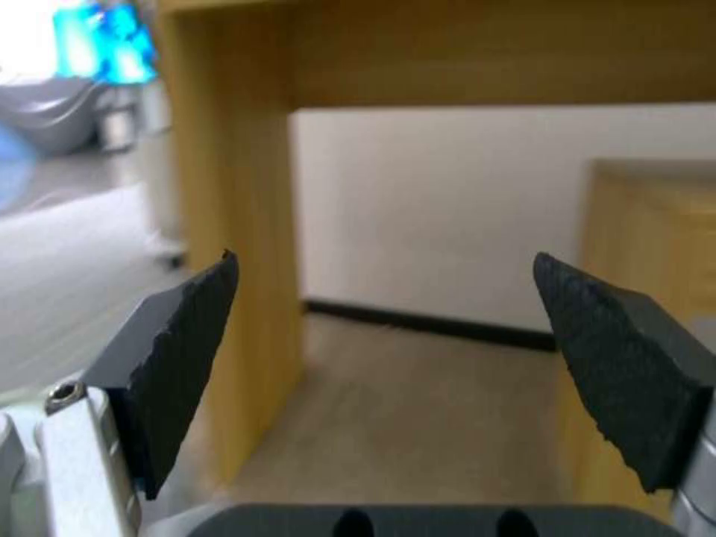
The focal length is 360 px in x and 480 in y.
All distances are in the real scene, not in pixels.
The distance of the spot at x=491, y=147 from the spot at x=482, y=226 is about 183 mm.
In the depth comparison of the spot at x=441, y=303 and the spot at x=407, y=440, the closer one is the spot at x=407, y=440.
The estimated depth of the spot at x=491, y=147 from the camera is 1084 mm.
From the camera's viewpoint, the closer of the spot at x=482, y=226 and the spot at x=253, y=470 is the spot at x=253, y=470.
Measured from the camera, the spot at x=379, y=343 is 1223 mm away.
